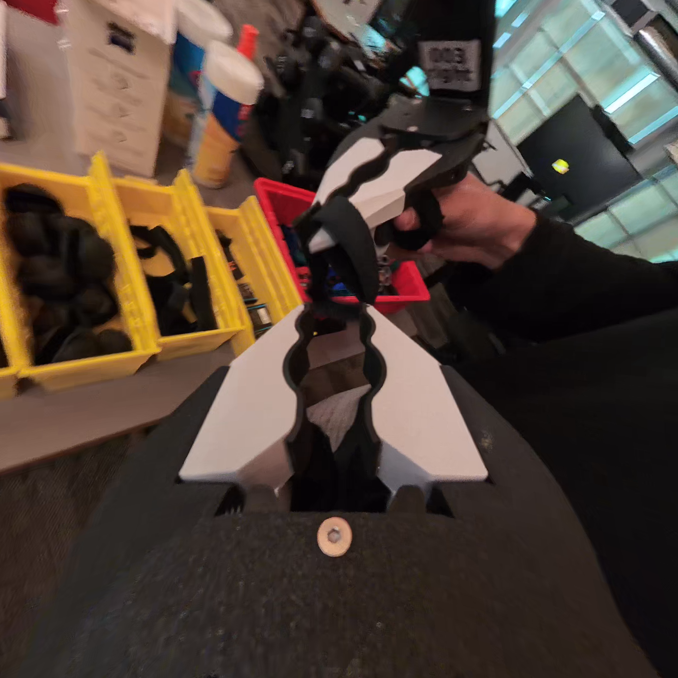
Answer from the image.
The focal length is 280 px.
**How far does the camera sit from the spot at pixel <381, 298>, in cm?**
Looks like 61.6 centimeters.

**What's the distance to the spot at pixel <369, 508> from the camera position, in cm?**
It's about 27.1 centimeters away.

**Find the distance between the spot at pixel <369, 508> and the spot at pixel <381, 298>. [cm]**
My estimate is 43.1 centimeters.

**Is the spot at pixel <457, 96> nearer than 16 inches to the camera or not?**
Yes

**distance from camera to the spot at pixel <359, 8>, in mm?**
Its depth is about 4280 millimeters.

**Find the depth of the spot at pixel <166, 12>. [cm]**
40.7 centimeters.

